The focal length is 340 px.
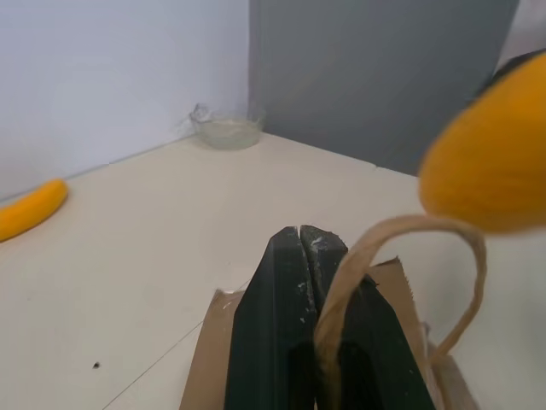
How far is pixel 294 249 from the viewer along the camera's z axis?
0.077 metres

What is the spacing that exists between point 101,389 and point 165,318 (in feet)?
0.255

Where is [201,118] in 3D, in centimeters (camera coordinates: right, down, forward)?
(-17.0, -20.4, 78.9)

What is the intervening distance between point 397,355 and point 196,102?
0.782 metres

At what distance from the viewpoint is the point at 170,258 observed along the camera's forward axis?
1.317ft

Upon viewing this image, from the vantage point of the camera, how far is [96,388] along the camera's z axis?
0.264m

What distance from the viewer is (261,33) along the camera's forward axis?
2.660 ft

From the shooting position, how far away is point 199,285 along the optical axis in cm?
36.4

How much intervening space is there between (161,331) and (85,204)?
28.7 cm

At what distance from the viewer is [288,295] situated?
0.208ft

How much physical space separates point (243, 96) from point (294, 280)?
879mm

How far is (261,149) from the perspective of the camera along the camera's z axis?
72.6 centimetres

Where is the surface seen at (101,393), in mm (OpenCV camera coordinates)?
(-134, 145, 260)

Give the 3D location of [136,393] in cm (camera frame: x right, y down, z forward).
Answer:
(-10.8, 14.6, 26.2)

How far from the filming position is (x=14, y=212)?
42.4cm

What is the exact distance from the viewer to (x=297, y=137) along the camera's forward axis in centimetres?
88.0
